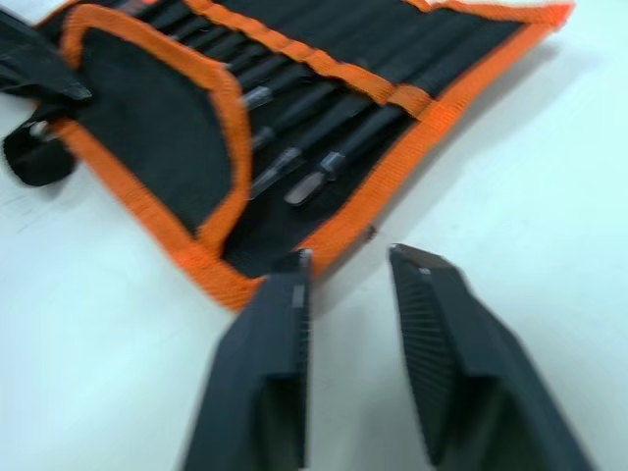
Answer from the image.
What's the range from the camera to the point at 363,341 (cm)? 10.0
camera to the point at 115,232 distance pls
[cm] 13.5
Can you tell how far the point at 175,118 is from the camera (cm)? 14.9
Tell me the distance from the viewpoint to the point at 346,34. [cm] 15.8
